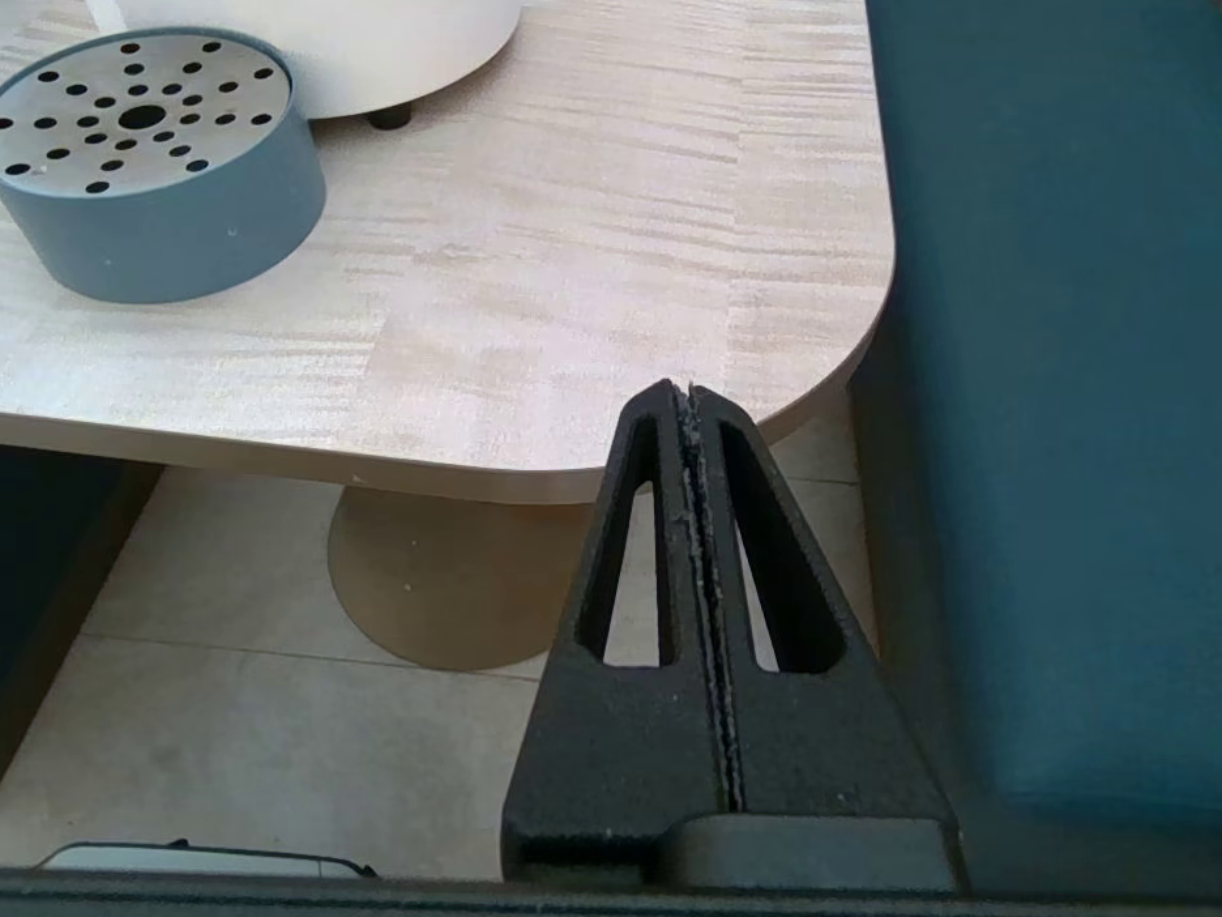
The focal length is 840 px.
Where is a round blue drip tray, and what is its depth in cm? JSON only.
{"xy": [146, 161], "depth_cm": 30.7}
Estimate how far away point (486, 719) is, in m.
0.949
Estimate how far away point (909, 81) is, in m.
1.019
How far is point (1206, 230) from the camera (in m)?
0.839
